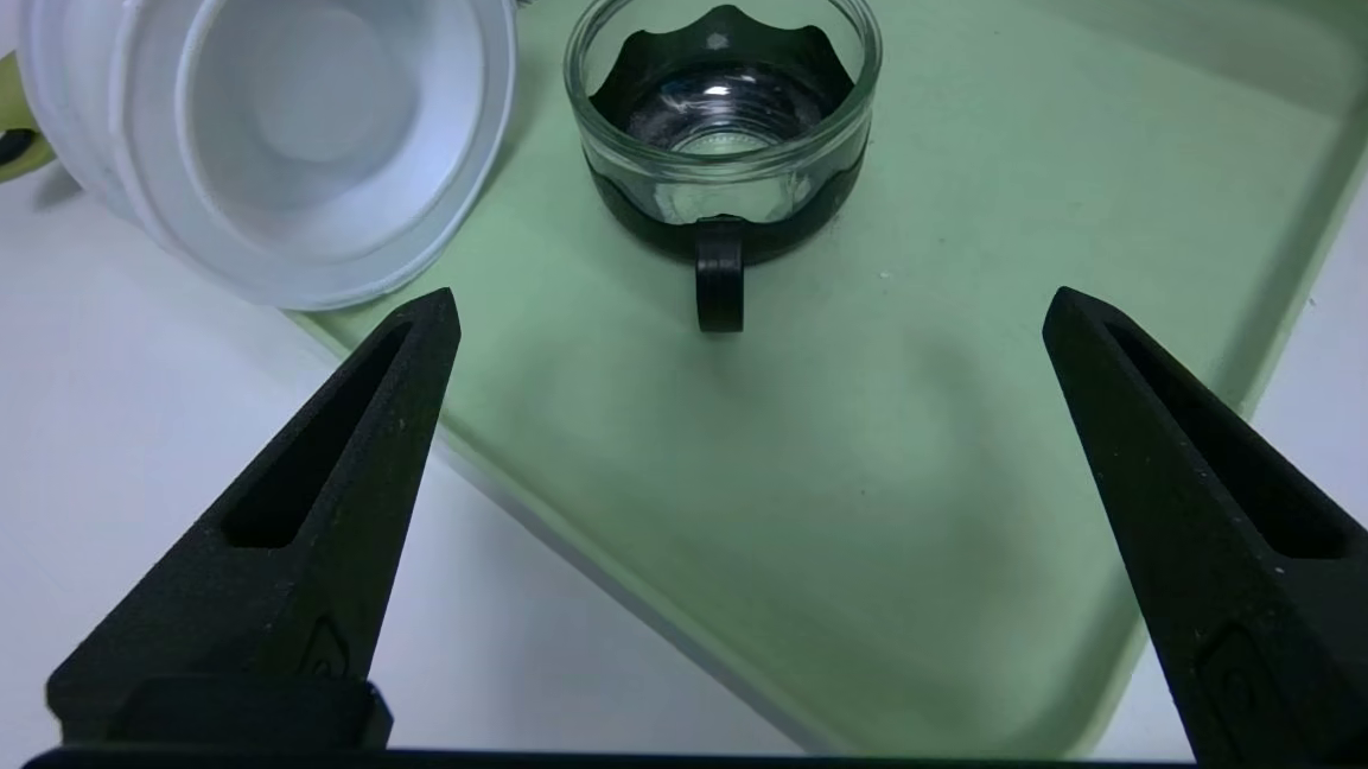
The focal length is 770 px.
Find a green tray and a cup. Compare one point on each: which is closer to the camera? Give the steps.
Green tray: at (810, 474), depth ≈ 18.6 cm
Cup: at (726, 43), depth ≈ 21.9 cm
Comparison: 18.6 < 21.9
Answer: green tray
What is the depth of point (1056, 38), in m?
0.246
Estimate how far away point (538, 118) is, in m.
0.251
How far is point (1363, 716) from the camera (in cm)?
6.0
